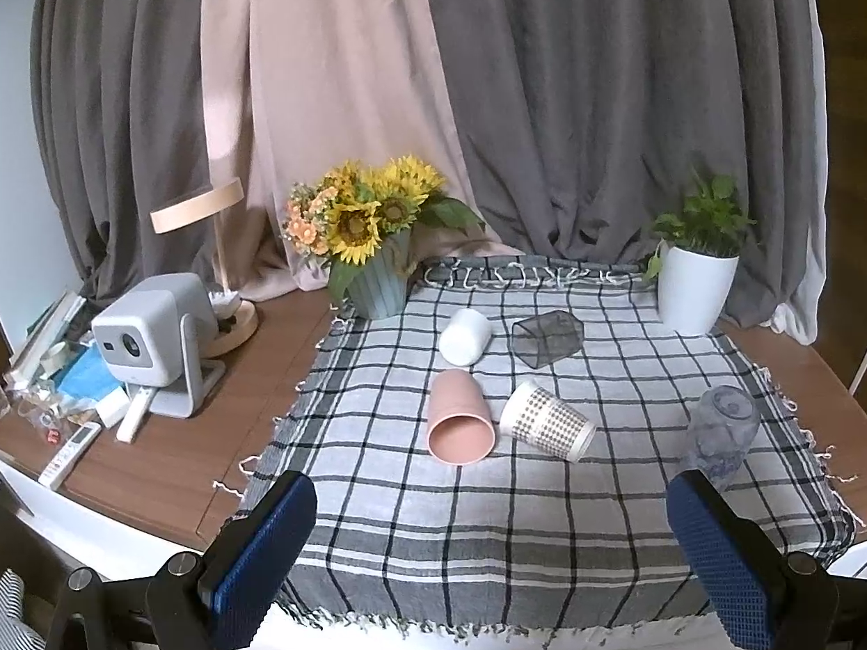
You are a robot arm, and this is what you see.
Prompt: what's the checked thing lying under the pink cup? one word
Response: Cloth

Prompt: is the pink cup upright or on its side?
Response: on its side

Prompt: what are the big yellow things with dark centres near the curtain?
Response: They are sunflowers.

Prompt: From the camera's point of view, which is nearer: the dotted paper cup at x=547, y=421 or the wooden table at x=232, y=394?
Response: The dotted paper cup.

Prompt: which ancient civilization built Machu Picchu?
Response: the Inca

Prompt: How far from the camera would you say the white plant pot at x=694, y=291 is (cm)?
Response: 63.9 centimeters.

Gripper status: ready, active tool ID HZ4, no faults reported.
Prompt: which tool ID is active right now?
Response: The active tool ID is HZ4.

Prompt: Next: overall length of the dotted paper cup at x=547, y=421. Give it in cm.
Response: 10.3 centimeters.

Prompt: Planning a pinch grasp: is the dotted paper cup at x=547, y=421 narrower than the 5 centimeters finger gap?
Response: No.

